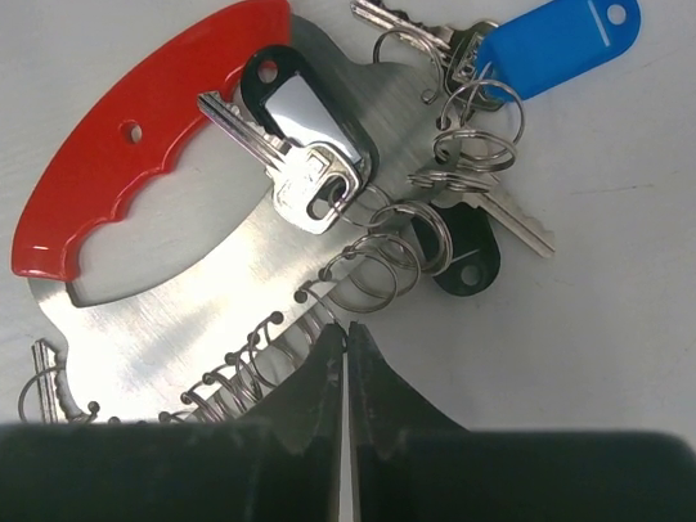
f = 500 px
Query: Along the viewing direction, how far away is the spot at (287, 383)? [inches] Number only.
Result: 3.9
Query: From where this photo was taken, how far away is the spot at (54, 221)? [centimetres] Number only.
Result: 15.0
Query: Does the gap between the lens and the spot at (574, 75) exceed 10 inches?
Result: No.
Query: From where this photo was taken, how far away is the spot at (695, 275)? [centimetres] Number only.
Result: 16.2
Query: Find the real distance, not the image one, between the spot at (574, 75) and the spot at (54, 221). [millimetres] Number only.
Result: 163
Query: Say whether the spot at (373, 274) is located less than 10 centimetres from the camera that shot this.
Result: No.
